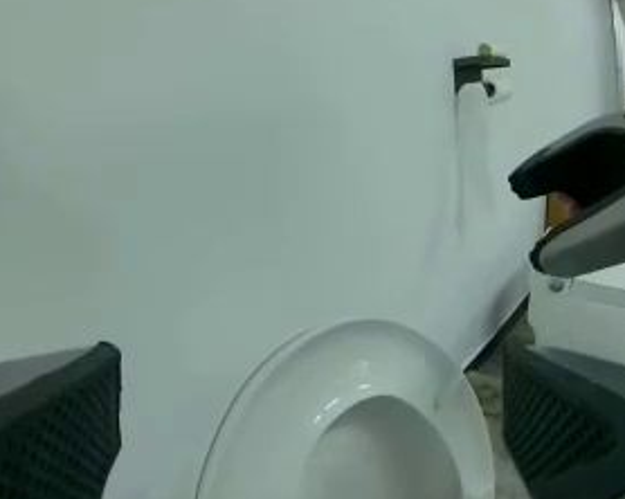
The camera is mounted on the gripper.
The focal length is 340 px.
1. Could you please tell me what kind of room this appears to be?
A bathroom or toilet room
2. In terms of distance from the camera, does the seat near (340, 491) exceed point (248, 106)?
no
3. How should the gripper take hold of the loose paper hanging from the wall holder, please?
Pinch the hanging paper gently and pull it slowly so that it doesn't tear too early.
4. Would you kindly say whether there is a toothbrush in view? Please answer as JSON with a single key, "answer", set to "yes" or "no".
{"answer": "no"}
